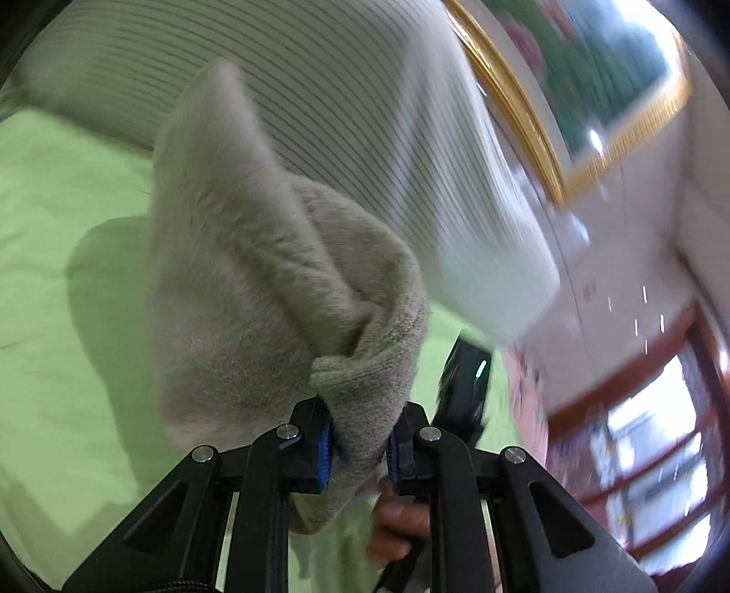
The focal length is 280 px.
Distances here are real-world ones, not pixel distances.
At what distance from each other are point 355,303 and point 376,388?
0.110 feet

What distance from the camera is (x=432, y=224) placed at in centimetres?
35.6

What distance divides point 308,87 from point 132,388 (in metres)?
0.272

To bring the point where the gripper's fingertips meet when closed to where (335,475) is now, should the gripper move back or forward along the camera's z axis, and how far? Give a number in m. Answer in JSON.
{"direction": "back", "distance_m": 0.040}

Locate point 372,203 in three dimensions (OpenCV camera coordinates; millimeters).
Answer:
(15, -122, 311)

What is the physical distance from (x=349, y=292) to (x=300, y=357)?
0.034 metres

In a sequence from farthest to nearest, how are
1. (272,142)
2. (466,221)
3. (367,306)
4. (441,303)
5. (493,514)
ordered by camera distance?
(441,303)
(466,221)
(272,142)
(367,306)
(493,514)

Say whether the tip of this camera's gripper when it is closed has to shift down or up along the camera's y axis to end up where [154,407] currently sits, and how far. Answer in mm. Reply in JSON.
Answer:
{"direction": "down", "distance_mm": 27}

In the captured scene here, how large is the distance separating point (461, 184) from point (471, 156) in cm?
4.1

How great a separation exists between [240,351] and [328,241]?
0.060 meters

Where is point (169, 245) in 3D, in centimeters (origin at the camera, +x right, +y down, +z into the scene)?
(-9.4, -3.1, 11.3)

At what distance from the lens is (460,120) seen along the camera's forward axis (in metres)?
0.243

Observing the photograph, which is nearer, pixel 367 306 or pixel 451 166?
pixel 367 306

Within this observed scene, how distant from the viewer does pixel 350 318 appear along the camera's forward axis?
10.1cm

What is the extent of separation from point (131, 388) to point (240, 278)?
0.368ft

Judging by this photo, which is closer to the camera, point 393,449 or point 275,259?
point 393,449

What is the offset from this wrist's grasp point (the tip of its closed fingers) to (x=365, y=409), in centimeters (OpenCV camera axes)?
(0.2, -0.3, -4.6)

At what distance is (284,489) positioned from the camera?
0.204ft

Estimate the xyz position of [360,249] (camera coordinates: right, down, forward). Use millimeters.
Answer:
(0, -24, 111)

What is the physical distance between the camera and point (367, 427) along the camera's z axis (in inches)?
3.35

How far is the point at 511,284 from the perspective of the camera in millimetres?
533

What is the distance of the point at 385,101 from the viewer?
0.702 feet

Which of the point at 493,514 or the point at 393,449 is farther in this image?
the point at 393,449

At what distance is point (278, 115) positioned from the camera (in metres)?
0.207

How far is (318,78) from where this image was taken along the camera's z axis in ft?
0.607

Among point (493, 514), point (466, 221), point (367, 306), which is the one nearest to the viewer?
point (493, 514)

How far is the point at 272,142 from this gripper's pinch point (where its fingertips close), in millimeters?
233
